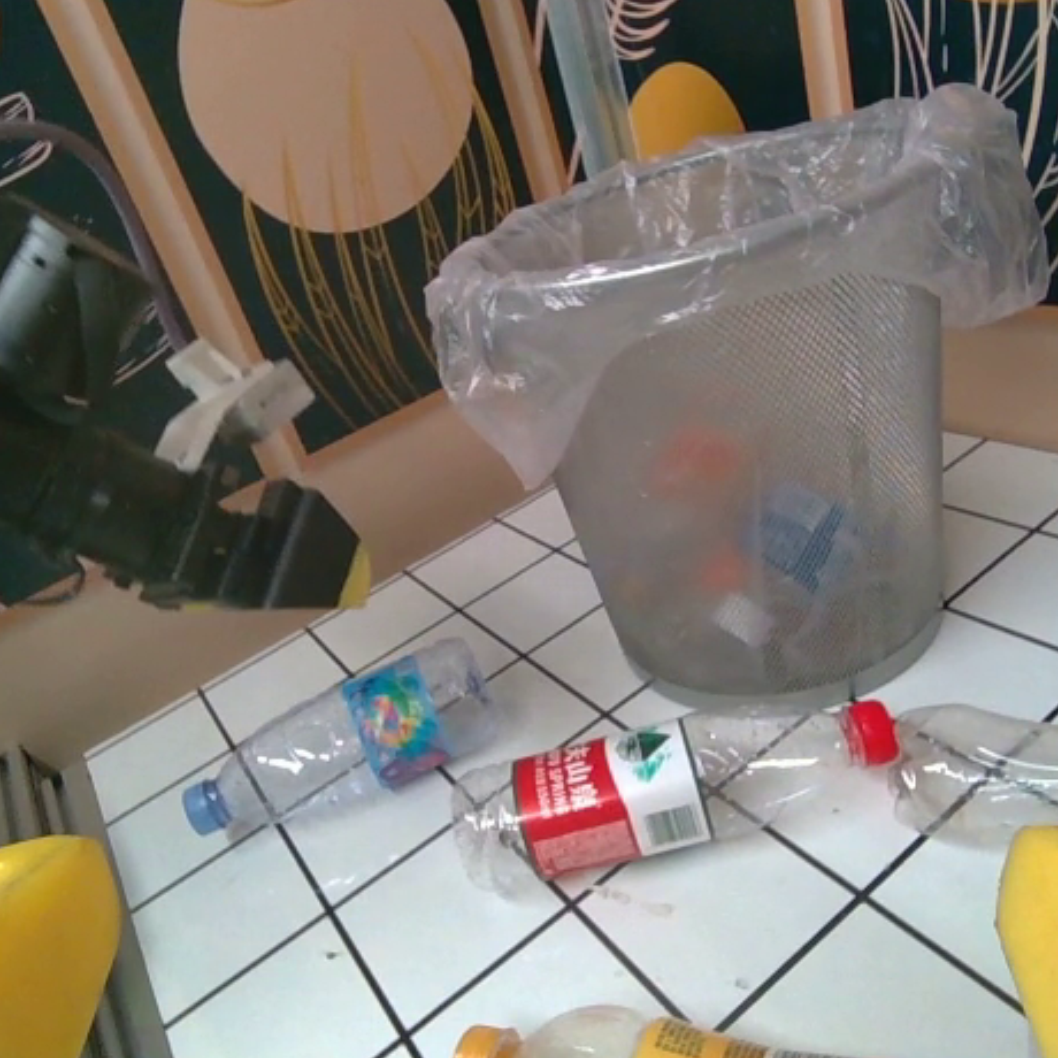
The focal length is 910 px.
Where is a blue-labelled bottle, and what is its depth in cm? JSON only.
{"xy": [389, 725], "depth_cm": 54.0}
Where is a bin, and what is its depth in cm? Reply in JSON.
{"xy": [698, 339], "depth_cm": 39.0}
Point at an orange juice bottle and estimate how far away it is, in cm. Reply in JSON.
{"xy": [594, 1047], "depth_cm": 33.7}
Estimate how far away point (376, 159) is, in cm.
79.1
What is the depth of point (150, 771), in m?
0.67
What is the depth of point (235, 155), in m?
0.73
